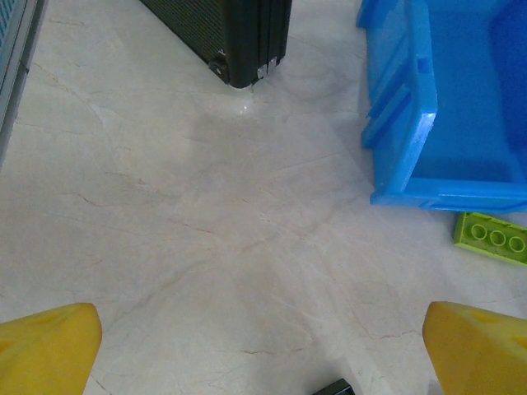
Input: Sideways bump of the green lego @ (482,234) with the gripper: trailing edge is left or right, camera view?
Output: left
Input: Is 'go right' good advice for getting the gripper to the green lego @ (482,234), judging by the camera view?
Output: yes
